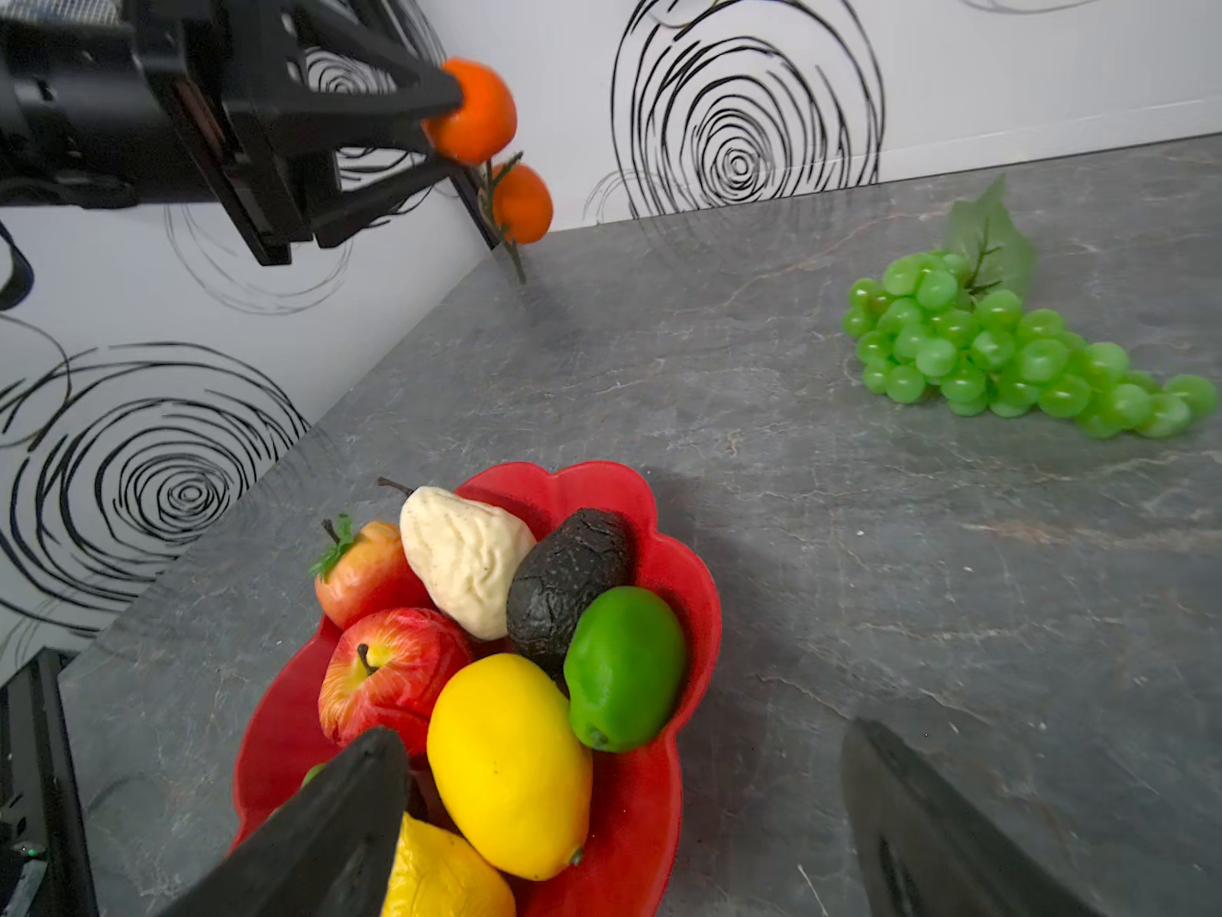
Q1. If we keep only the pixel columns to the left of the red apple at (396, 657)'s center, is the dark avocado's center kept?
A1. no

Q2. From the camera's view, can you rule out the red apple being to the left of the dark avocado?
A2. no

